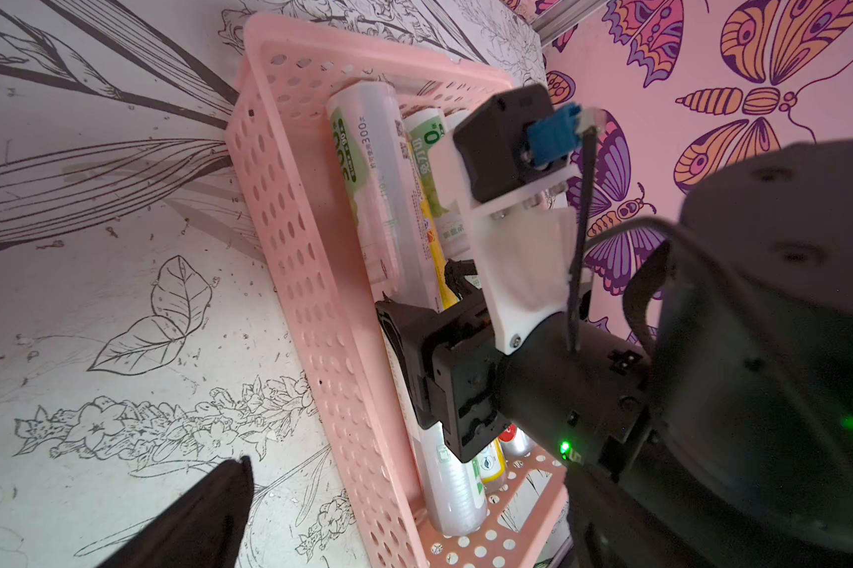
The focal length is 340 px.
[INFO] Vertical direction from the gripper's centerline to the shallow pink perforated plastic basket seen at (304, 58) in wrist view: up
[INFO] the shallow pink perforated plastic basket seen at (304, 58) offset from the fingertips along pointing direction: 141 millimeters
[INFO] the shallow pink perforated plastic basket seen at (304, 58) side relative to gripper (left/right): left
